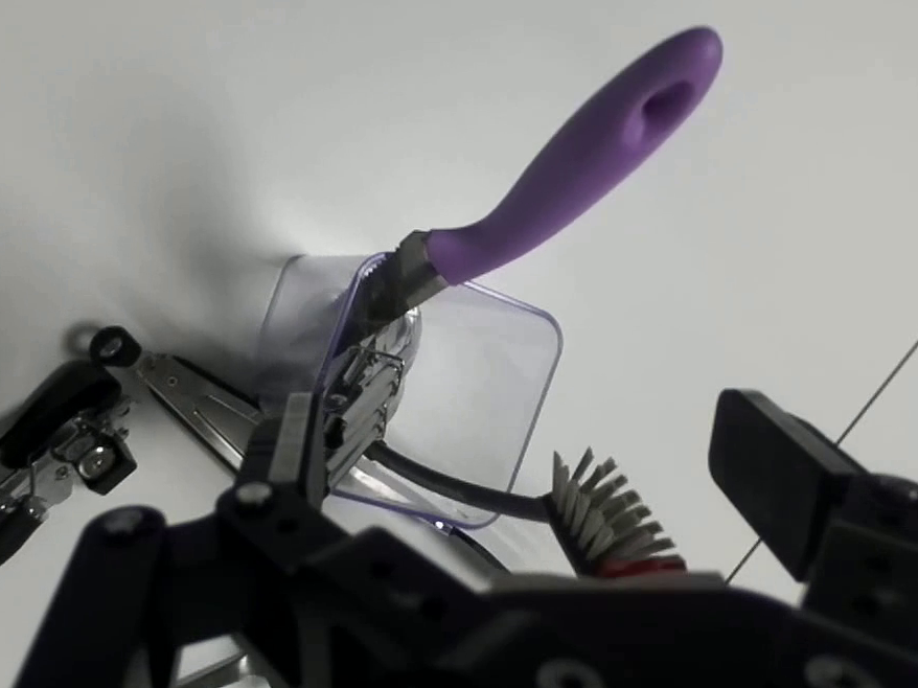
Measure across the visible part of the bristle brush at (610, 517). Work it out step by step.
True size ≈ 3.7 cm
Opposite edges: (563, 551), (640, 497)
Apparent size = √((640 − 563)² + (551 − 497)²) = 94 px
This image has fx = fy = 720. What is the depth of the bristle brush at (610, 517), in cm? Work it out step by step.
Distance from the camera = focal length × true size / apparent size = 720 × 3.7 / 94 = 28.3 cm
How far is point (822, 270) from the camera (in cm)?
58.9
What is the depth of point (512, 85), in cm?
48.0
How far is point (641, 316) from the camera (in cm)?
53.8
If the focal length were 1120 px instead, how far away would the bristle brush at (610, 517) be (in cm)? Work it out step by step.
Distance from the camera = focal length × true size / apparent size = 1120 × 3.7 / 94 = 44.1 cm
